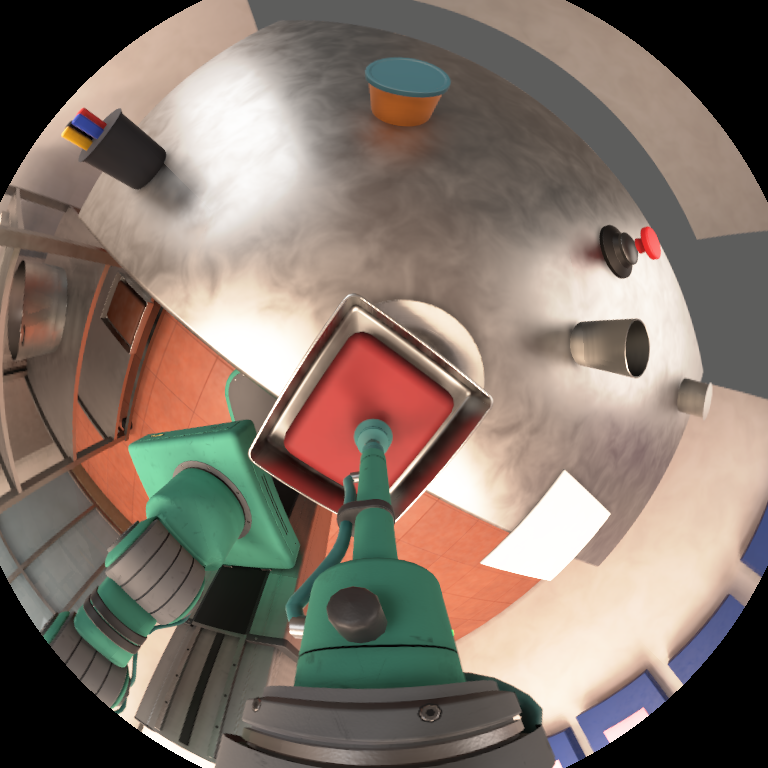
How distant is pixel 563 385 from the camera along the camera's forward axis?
29.5 cm

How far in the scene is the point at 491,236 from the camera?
0.255 m

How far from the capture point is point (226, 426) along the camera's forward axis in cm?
35.8

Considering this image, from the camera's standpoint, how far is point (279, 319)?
0.842 ft

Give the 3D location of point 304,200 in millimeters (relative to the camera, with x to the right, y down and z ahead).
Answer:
(-92, -212, 233)

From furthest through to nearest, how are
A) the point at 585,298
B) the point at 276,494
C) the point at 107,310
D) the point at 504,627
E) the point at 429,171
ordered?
the point at 504,627
the point at 107,310
the point at 276,494
the point at 585,298
the point at 429,171

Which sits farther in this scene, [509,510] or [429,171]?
[509,510]

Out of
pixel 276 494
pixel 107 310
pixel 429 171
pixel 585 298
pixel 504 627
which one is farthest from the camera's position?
pixel 504 627

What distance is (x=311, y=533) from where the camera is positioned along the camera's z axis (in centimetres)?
50.1

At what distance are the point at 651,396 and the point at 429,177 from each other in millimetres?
578

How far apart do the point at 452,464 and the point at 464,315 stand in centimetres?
18.0

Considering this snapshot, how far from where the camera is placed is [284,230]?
0.782 feet

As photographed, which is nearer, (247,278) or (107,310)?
(247,278)

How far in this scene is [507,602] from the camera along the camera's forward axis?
1589 millimetres

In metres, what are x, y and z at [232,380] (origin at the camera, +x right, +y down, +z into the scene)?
(-0.560, -0.013, 0.833)

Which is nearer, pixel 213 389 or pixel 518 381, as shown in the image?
pixel 518 381

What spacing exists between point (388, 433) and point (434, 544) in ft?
4.923

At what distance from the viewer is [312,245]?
24.5 cm

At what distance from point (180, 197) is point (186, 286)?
150 mm

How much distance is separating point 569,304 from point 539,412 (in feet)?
0.514

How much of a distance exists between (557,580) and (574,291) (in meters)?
2.549

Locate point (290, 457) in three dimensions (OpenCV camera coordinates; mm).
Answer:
(-102, 80, 258)

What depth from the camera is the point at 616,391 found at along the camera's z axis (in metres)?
0.308
